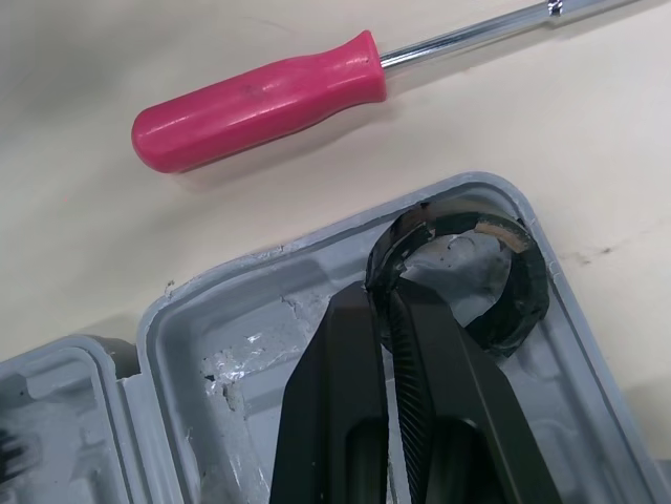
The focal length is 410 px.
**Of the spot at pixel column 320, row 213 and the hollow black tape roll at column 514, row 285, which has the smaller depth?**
hollow black tape roll at column 514, row 285

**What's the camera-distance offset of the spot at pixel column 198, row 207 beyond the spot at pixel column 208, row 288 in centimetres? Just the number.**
2.9

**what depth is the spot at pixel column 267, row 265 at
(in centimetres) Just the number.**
13.1

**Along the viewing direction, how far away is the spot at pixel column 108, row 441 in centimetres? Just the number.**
12.1

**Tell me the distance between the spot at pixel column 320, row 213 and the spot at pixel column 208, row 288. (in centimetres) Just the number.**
4.6

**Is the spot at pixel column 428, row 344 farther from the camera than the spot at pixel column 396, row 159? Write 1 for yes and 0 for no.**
0

